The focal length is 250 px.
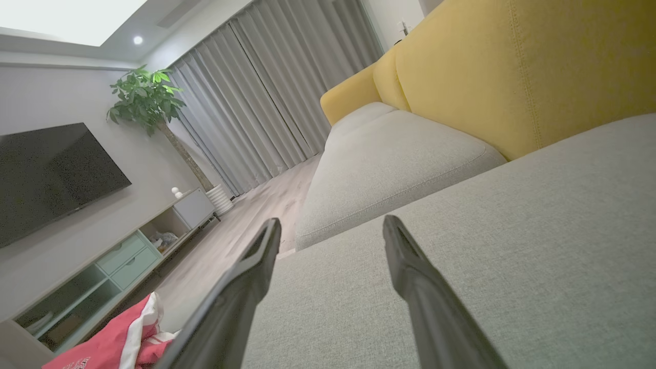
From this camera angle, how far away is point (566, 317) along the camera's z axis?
176 millimetres

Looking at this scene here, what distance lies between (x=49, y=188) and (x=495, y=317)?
9.502ft

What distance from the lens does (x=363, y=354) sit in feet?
0.755

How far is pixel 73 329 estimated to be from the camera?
1.651 meters

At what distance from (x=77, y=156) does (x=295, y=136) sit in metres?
2.432

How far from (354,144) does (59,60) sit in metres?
3.334

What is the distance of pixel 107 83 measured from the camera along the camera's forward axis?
2840 millimetres

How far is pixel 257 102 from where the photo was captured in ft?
11.738

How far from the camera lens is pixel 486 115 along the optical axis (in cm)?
59.3

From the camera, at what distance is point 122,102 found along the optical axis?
2.769m

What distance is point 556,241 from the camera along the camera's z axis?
229mm

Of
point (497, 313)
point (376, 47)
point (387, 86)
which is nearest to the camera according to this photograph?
point (497, 313)

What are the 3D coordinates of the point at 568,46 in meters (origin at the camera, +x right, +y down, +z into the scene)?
(0.405, -0.269, 0.403)

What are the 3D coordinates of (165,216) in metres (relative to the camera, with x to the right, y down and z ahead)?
(-1.710, 0.112, 2.632)

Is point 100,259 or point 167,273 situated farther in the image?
point 167,273

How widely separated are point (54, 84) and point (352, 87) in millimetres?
2902

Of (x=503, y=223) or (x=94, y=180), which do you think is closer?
(x=503, y=223)
